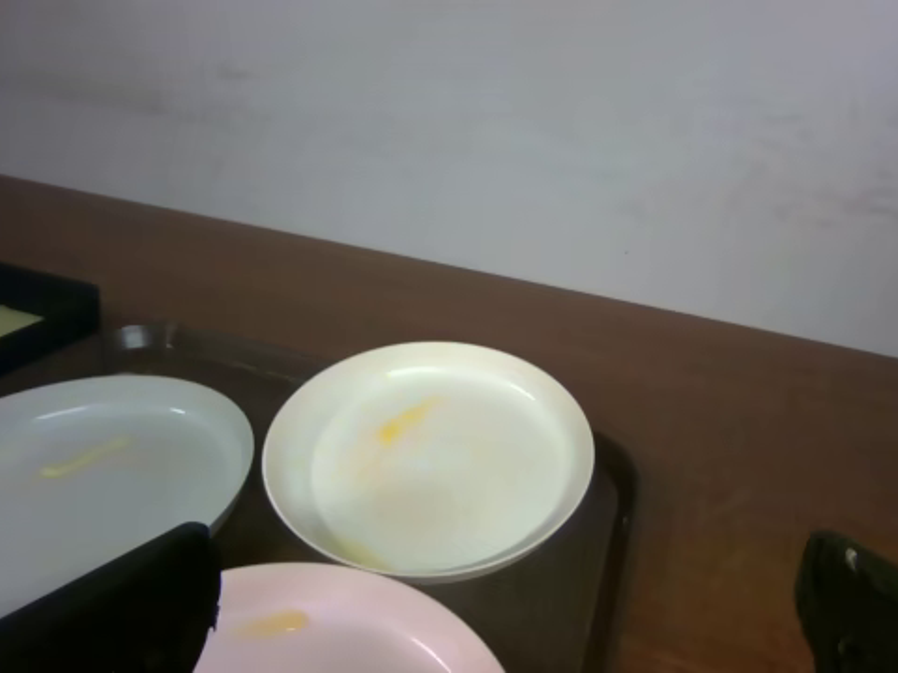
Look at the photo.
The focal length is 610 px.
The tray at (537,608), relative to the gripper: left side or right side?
right
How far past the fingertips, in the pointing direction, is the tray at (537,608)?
14.0 centimetres
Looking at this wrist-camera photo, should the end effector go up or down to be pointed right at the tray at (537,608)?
down
